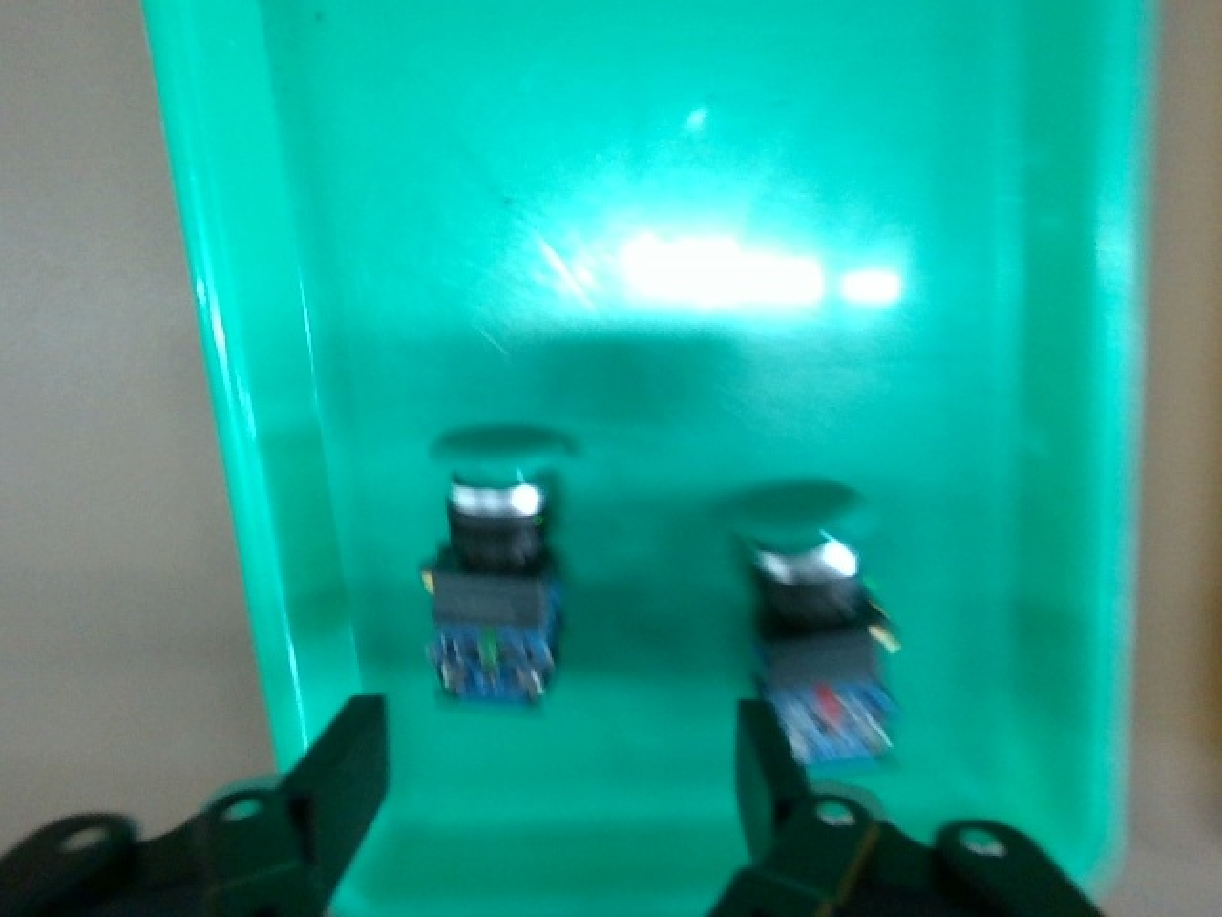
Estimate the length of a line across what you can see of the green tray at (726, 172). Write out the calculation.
Real size ≈ 25.4 cm
Edge pixels: (226, 458), (1135, 458)
Size in the image = 1135 - 226 = 909 px
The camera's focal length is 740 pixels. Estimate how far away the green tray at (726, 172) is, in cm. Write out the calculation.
Depth = focal length · real size / size in the image = 740 · 25.4 / 909 = 20.7 cm
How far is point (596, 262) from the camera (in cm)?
21.9
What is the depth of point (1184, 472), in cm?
22.0
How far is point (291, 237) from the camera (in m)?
0.222
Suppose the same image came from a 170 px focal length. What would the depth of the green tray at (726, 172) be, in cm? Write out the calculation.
Depth = focal length · real size / size in the image = 170 · 25.4 / 909 = 4.8 cm
